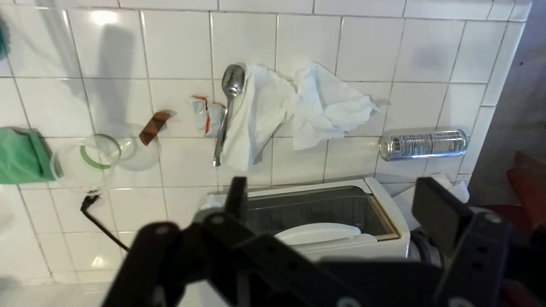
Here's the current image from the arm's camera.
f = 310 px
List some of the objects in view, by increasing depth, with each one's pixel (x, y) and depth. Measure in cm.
1. metal spoon: [233, 79], 55.0 cm
2. clear plastic cup: [87, 166], 56.3 cm
3. green cloth: [24, 159], 56.8 cm
4. brown wrapper: [152, 129], 57.3 cm
5. white toaster oven: [359, 218], 61.1 cm
6. silver can: [453, 143], 62.3 cm
7. black power cord: [88, 201], 64.4 cm

